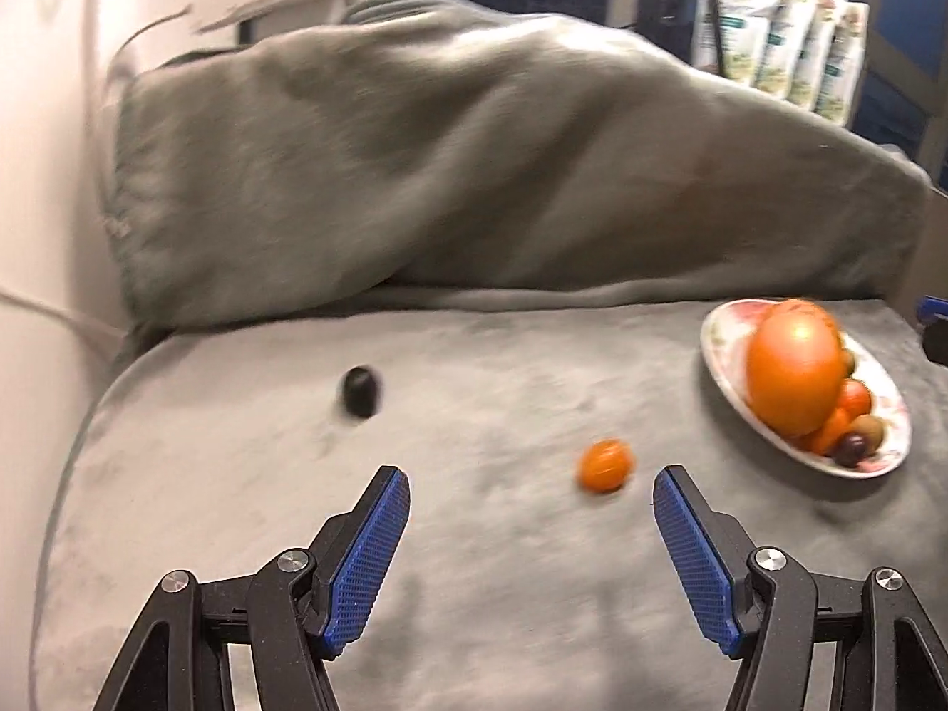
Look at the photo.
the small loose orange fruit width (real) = 1.1 inches.
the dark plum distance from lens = 8.8 inches.
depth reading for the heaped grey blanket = 9.8 inches.
